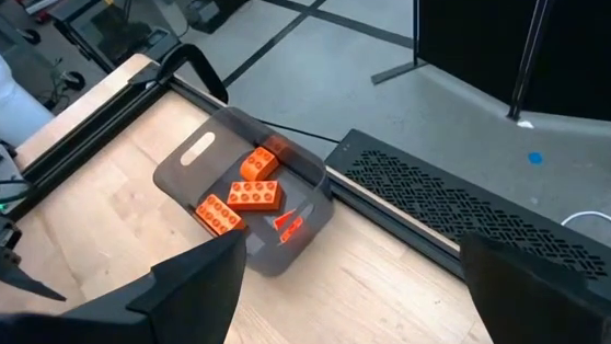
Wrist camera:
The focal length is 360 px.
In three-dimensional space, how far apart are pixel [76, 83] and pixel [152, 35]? 0.65 metres
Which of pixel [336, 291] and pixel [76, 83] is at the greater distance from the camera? Pixel [76, 83]
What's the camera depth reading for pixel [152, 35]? 2.24 metres
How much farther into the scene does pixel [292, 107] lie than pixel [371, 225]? 1.35 metres
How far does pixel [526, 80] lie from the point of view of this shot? 1.23 metres
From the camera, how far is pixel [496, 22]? 1.19 metres
